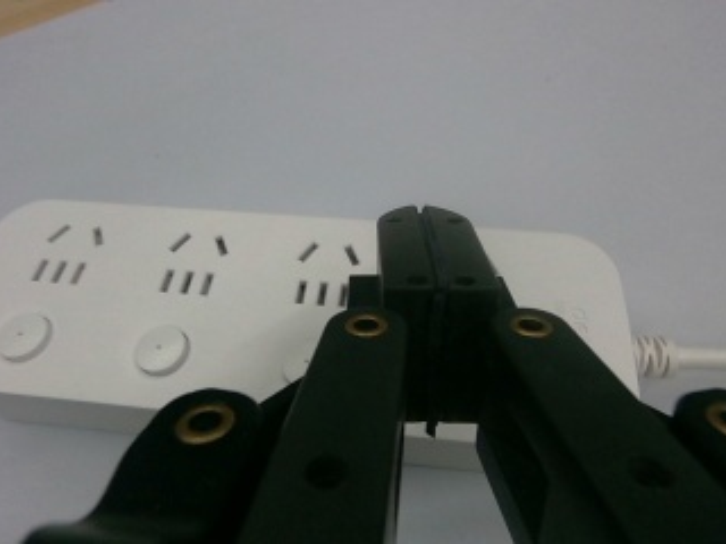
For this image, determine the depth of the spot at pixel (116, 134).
The spot at pixel (116, 134) sits about 23.8 cm away.
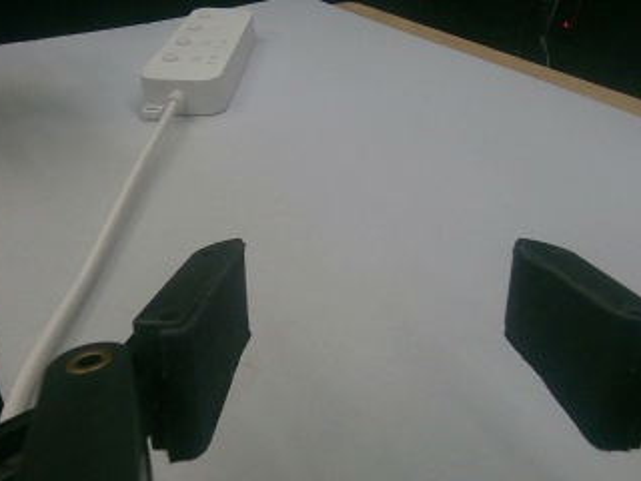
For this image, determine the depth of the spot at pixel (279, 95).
The spot at pixel (279, 95) sits about 40.1 cm away.
